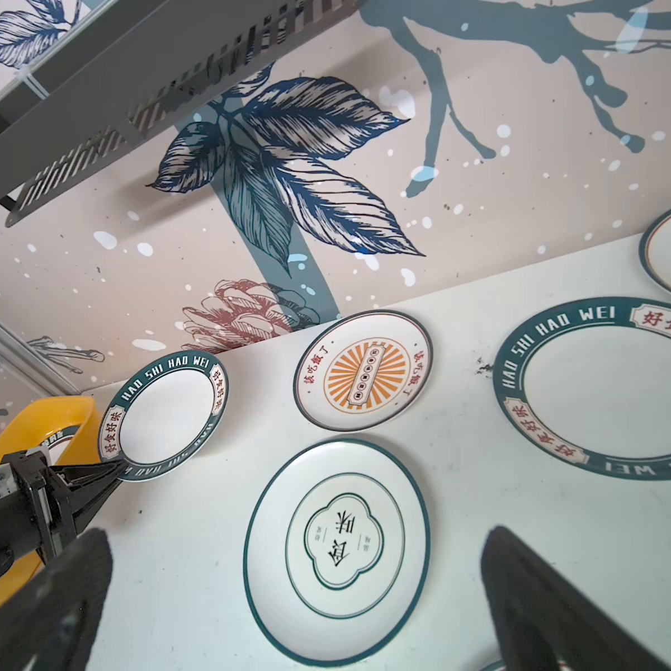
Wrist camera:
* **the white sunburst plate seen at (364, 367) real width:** 17.9 centimeters
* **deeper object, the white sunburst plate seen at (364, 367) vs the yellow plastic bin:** the yellow plastic bin
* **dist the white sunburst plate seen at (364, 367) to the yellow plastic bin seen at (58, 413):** 55.8 centimeters
